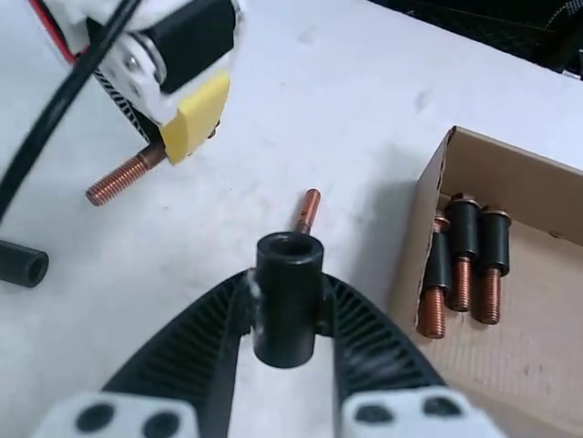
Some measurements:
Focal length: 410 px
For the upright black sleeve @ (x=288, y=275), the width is 20 millimetres.
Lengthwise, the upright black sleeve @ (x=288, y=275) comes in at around 40 millimetres.
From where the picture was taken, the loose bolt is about 241 millimetres away.
